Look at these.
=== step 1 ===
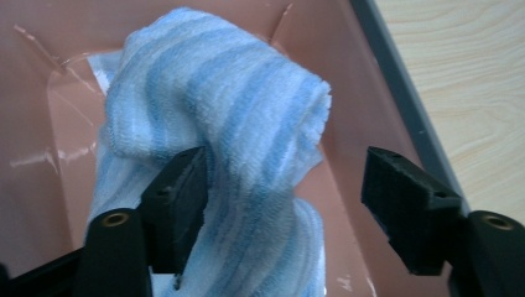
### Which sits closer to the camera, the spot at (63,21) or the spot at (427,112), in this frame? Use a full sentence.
Looking at the spot at (63,21) and the spot at (427,112), what sits nearer the lens is the spot at (63,21).

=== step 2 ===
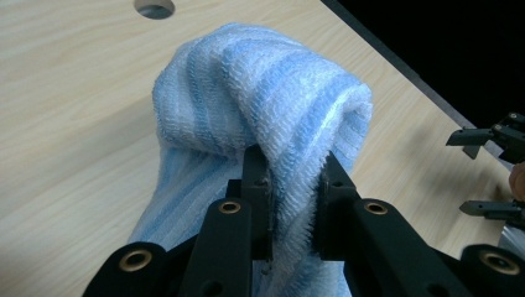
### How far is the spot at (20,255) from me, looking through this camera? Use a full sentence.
The distance from the camera to the spot at (20,255) is 20.3 centimeters.

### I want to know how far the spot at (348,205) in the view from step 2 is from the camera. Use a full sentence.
The camera is separated from the spot at (348,205) in the view from step 2 by 7.7 centimeters.

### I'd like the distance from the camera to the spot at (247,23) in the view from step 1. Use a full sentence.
The spot at (247,23) in the view from step 1 has a depth from the camera of 20.9 centimeters.

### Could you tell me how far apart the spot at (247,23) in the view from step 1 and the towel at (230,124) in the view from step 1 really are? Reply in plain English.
Straight-line distance, the spot at (247,23) in the view from step 1 to the towel at (230,124) in the view from step 1: 13.8 centimeters.

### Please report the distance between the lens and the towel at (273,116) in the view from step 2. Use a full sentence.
The towel at (273,116) in the view from step 2 appears at a camera distance of 8.6 centimeters.

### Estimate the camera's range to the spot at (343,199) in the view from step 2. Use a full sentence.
Looking through the camera, the spot at (343,199) in the view from step 2 is about 7.7 centimeters away.

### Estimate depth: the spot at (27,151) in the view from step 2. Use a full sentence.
Relative to the camera, the spot at (27,151) in the view from step 2 sits at a depth of 23.5 centimeters.

